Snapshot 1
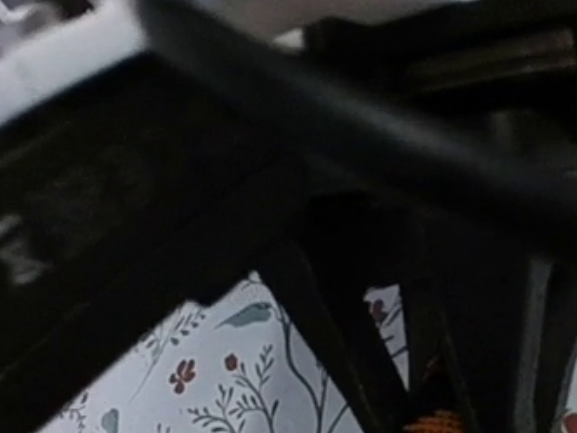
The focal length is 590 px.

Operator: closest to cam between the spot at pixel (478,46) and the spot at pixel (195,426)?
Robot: The spot at pixel (478,46) is the nearer one.
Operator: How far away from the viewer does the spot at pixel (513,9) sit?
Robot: Around 80 millimeters.
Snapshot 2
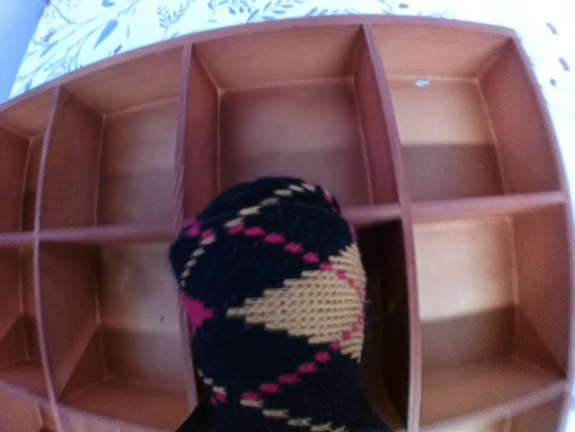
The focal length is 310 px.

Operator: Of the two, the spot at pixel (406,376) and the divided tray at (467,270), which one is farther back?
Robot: My answer is the divided tray at (467,270).
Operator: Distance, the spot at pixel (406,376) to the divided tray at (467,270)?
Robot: roughly 72 millimeters
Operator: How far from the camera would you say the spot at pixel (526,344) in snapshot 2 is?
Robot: I'd estimate 125 millimeters.
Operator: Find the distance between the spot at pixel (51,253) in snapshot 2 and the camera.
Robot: Approximately 129 millimeters.
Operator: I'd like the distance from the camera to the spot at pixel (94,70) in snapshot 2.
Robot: Maybe 131 millimeters.
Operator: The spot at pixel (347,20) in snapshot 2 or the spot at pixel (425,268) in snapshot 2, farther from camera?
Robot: The spot at pixel (425,268) in snapshot 2 is more distant.
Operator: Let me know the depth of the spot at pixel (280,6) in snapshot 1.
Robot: It's roughly 73 millimeters from the lens.
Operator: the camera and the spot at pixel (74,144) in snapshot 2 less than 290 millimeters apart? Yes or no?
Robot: yes
